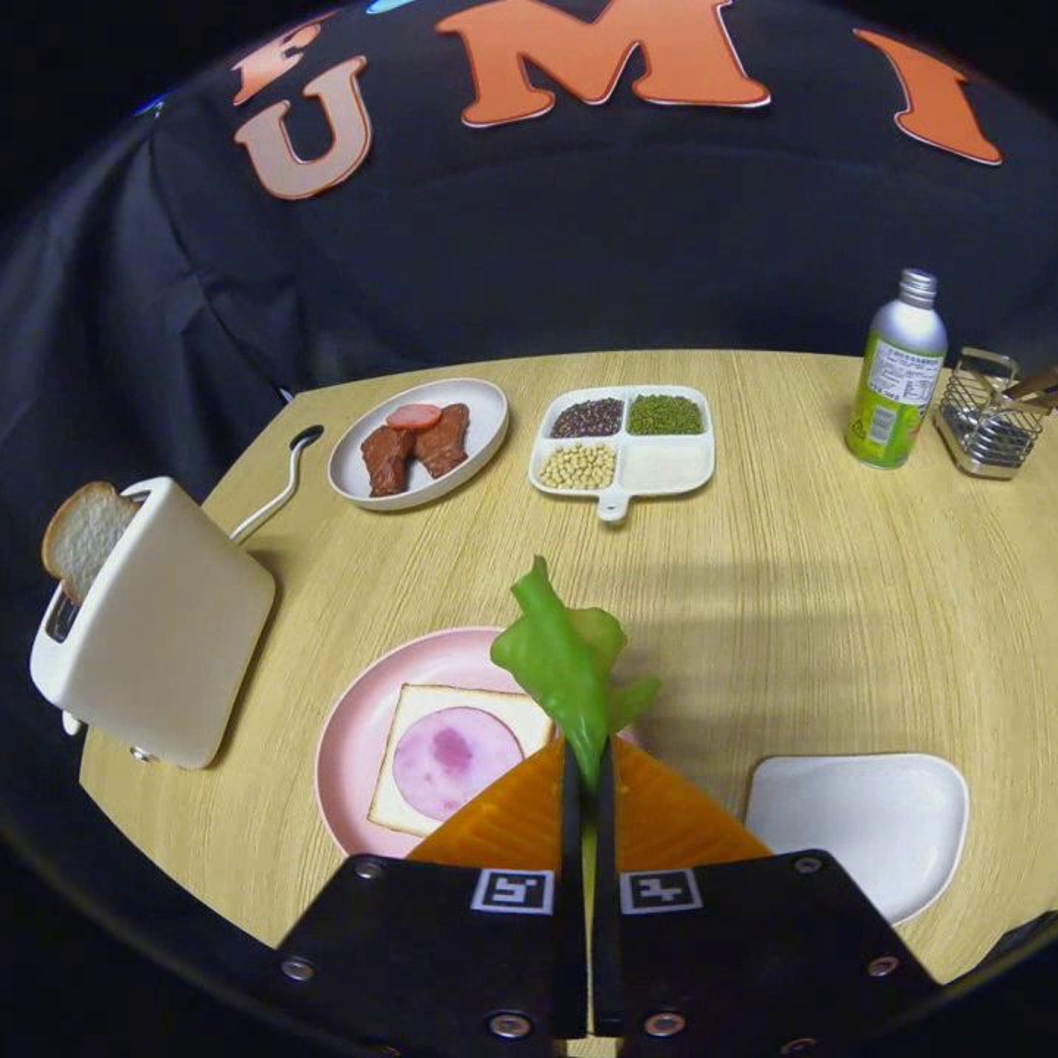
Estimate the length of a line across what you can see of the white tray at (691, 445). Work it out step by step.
Physical size ≈ 16.1 cm
Opposite edges: (531, 458), (713, 448)
Size in the image = sqrt((713 - 531)^2 + (458 - 448)^2) = 182 px
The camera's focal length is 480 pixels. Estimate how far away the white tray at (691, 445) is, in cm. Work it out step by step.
Distance from the camera = focal length * physical size / size in the image = 480 * 16.1 / 182 = 42.5 cm
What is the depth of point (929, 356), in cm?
25.8
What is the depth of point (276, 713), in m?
0.309
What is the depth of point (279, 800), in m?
0.258
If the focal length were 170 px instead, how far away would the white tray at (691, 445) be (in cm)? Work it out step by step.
Distance from the camera = focal length * physical size / size in the image = 170 * 16.1 / 182 = 15.0 cm
